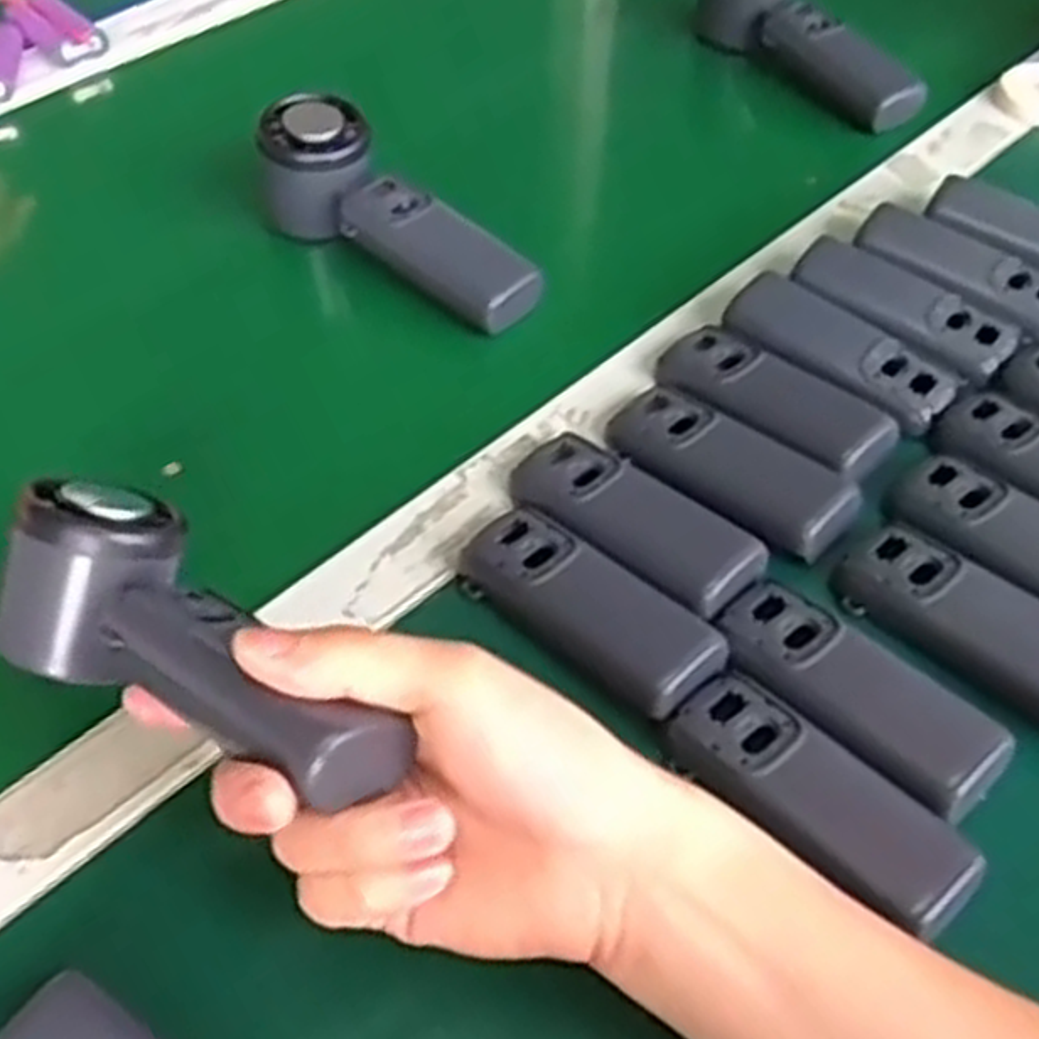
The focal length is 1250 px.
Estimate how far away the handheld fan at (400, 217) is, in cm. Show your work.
Edge pixels: (260, 114), (502, 331)
Physical size ~ 15.7 cm
Size in the image = sqrt((502 - 260)**2 + (331 - 114)**2) = 325 px
Distance from the camera = focal length * physical size / size in the image = 1250 * 15.7 / 325 = 60.4 cm
